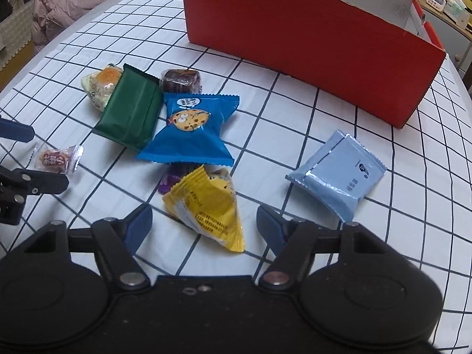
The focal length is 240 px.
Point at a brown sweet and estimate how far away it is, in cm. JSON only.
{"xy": [181, 79], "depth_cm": 21.5}
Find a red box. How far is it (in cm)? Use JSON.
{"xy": [302, 26], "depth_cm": 19.1}
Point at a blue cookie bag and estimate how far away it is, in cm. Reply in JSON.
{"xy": [192, 128], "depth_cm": 16.3}
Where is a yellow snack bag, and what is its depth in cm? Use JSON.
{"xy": [207, 210], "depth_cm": 14.0}
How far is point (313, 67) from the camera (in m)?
0.22
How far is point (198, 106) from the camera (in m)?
0.18
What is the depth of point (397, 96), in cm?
17.8
